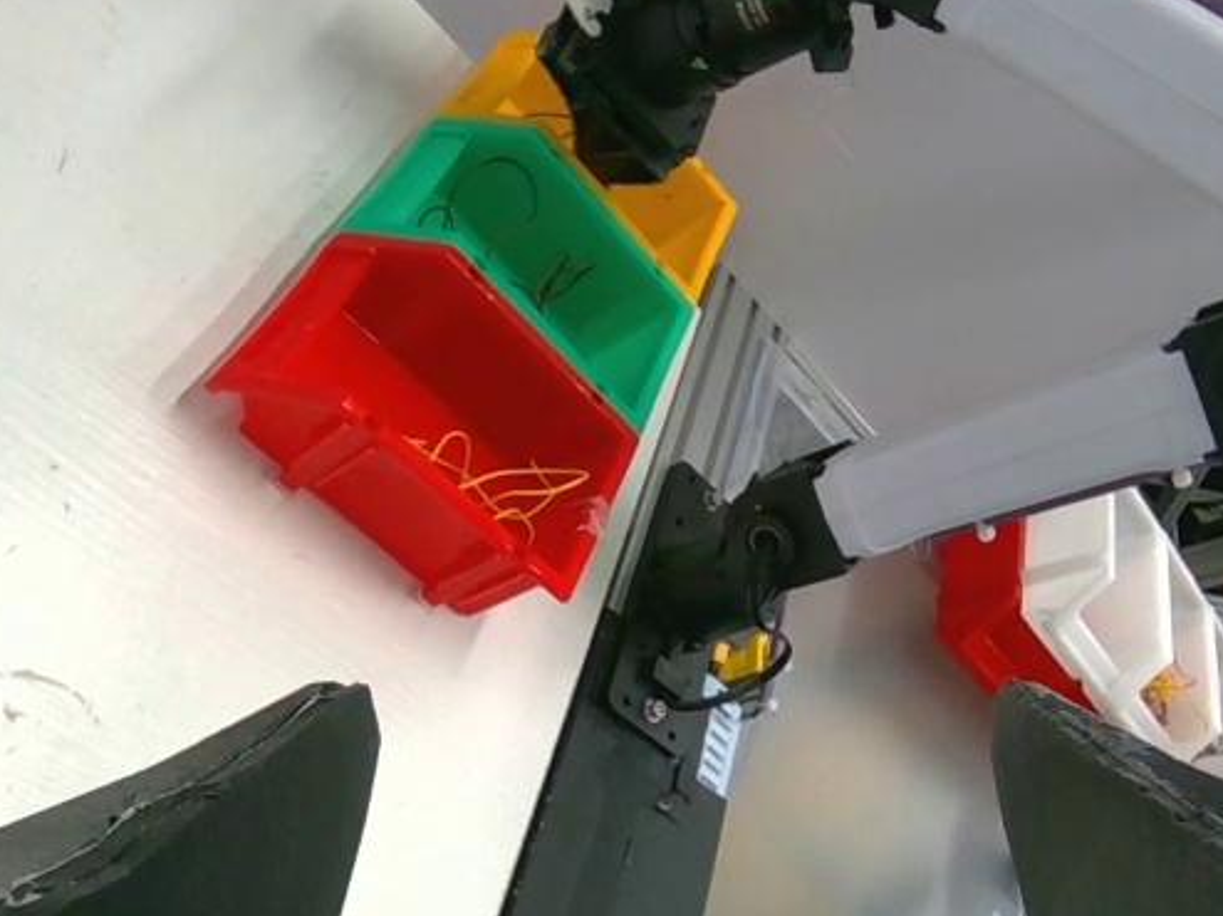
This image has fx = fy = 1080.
Q: Measure the width of the red bin at [526, 451] from the image.
A: About 5.1 inches
Q: Tell me the actual length of the red bin at [526, 451].
A: About 7.3 inches
Q: quick check: the green bin at [481, 191] or the yellow bin at [679, 211] closer to cam?
A: The green bin
